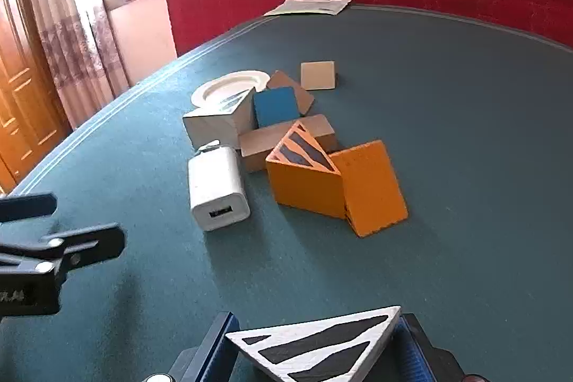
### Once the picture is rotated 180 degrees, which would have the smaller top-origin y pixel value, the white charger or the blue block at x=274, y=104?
the white charger

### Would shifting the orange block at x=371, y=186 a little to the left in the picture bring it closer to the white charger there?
yes

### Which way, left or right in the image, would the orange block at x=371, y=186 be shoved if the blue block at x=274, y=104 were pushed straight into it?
right

